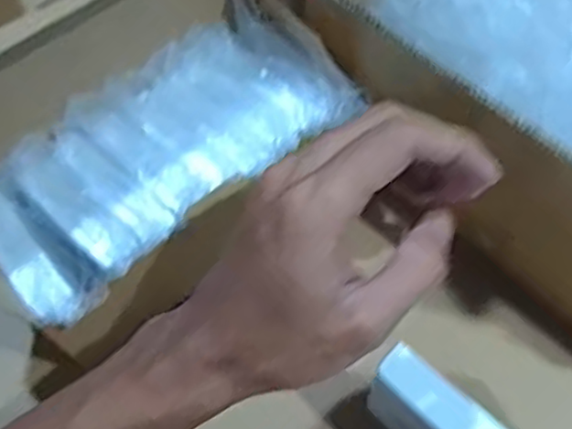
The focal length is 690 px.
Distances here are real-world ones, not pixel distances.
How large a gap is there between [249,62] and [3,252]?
0.551 ft

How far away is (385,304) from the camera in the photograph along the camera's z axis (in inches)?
10.52

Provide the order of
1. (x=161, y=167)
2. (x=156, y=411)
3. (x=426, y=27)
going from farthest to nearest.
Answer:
(x=161, y=167) > (x=426, y=27) > (x=156, y=411)

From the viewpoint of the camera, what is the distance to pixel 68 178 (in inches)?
15.25

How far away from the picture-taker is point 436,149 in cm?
25.9

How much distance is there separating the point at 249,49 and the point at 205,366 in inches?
7.95

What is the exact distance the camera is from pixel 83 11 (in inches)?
13.01

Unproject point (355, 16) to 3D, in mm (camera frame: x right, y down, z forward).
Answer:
(38, -108, 369)

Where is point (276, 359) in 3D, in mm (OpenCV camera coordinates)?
(-3, 56, 273)

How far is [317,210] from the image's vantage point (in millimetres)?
253

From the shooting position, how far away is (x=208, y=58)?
1.355 ft

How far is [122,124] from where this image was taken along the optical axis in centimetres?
40.0

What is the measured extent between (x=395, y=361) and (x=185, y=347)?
11.7 cm

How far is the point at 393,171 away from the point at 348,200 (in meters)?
0.02

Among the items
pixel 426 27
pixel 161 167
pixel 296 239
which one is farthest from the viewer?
pixel 161 167

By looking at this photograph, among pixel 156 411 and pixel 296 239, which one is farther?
pixel 156 411

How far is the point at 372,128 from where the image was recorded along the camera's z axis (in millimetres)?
263

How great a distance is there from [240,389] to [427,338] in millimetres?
196

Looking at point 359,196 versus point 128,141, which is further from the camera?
point 128,141

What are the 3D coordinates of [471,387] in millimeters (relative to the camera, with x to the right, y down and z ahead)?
(117, 108, 434)

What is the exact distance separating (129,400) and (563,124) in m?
0.24

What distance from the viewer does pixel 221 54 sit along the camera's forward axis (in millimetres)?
411

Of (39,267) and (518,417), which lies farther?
(518,417)
